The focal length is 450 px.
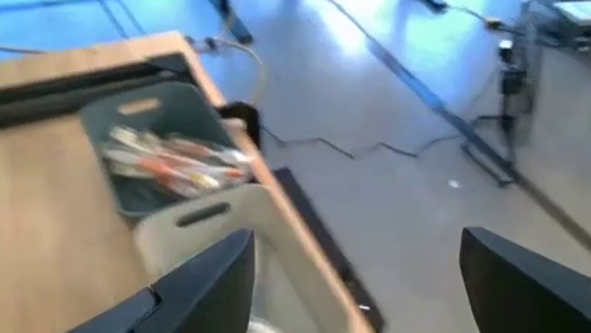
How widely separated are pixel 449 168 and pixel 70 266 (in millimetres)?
1626

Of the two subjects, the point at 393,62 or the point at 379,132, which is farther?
the point at 393,62

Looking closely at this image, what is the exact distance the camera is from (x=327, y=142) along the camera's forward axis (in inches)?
76.05

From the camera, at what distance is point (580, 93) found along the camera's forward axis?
7.620ft

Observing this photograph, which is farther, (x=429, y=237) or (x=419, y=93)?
(x=419, y=93)

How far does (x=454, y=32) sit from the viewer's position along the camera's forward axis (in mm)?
2702

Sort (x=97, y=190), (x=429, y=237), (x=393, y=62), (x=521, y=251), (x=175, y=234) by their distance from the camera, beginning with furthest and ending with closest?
(x=393, y=62) → (x=429, y=237) → (x=97, y=190) → (x=175, y=234) → (x=521, y=251)

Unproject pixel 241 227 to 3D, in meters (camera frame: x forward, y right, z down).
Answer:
(0.496, -0.058, 0.066)

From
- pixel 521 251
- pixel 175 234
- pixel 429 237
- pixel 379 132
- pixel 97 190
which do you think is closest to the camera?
pixel 521 251

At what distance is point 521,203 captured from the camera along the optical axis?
1.730 m

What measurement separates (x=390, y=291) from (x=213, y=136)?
41.90 inches

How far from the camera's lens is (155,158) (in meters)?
0.532

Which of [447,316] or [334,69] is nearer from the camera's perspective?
[447,316]

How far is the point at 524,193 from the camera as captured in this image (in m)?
1.768

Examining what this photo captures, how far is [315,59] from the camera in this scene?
2405mm

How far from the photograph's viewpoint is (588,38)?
2.612 metres

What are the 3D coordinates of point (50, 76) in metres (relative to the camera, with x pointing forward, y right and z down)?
(0.723, -0.380, -0.141)

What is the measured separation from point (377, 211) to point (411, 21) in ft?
5.204

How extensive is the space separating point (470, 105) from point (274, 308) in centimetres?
197.5

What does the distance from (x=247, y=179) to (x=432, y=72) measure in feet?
6.923

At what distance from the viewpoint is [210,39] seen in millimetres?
2427

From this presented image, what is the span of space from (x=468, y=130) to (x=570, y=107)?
0.679 metres

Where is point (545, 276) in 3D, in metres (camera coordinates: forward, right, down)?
(0.074, 0.043, 0.019)
